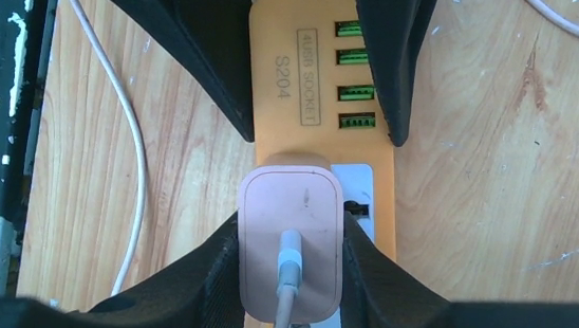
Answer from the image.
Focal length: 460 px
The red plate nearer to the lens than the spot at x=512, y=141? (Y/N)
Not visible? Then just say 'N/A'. N/A
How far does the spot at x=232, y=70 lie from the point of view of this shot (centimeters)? about 15.0 cm
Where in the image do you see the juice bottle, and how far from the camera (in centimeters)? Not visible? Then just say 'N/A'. N/A
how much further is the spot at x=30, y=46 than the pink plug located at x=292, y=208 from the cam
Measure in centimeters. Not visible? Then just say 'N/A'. about 8.8 cm
